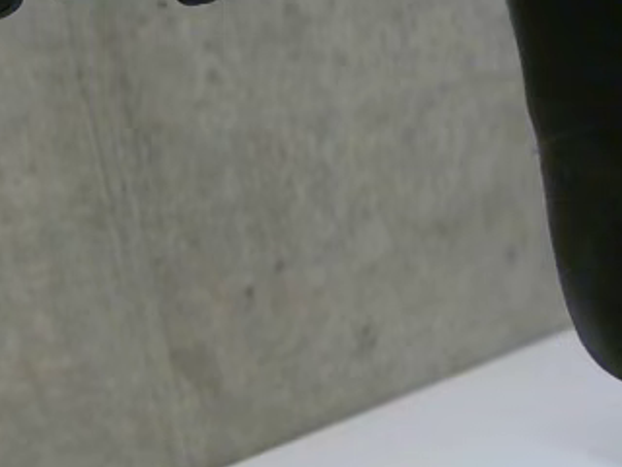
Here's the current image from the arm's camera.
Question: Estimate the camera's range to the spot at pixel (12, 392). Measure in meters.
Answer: 0.612 m

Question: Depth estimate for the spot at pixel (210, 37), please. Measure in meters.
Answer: 0.686 m

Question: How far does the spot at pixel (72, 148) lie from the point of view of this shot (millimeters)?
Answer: 629 mm

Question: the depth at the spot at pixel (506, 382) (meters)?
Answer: 0.804 m

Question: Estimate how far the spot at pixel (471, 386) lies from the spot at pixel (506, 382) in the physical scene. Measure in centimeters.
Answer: 3.5 cm

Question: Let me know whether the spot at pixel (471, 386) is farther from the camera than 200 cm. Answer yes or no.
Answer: no

